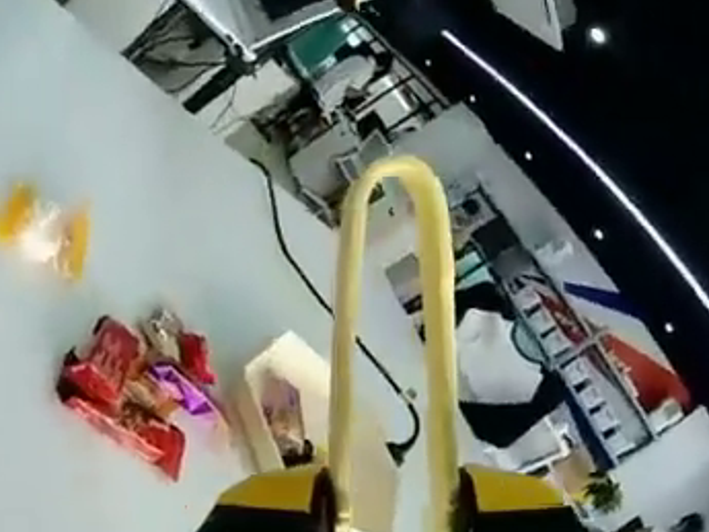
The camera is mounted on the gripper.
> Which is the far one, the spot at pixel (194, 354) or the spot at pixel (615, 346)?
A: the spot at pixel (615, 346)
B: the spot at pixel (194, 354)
A
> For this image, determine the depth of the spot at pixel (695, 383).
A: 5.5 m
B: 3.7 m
B
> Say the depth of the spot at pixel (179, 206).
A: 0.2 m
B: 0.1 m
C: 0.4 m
C
